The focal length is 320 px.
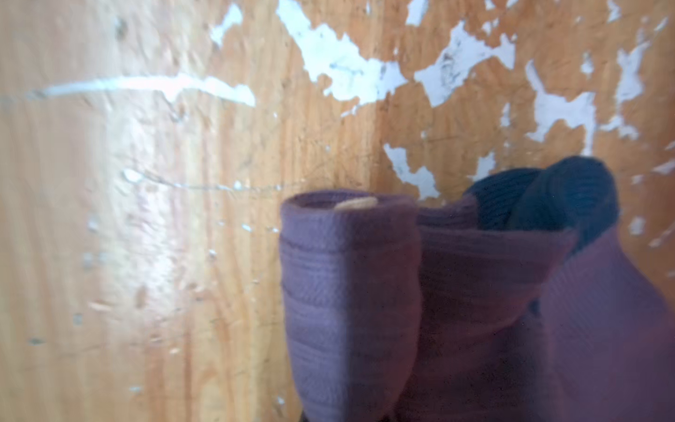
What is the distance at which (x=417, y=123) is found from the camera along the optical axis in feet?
0.32

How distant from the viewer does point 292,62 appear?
88mm

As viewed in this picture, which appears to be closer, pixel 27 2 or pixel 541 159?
pixel 27 2

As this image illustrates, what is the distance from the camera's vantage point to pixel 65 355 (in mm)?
92

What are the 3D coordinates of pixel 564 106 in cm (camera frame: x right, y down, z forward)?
(7.4, -3.2, 10.2)

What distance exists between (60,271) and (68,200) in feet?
0.06

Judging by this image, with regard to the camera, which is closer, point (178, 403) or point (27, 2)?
point (27, 2)

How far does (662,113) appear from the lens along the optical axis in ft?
0.35

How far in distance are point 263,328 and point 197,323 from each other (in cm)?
1.9

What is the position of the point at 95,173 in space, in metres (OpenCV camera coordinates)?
(-0.064, -0.009, 0.086)

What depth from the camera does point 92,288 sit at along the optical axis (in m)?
0.09

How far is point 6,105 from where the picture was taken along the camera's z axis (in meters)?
0.08

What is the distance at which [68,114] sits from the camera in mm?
83

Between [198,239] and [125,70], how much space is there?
4.4 centimetres

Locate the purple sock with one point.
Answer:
(464,318)

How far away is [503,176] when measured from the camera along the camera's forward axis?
0.321 ft

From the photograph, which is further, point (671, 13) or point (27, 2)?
point (671, 13)

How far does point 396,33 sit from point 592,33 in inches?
2.54
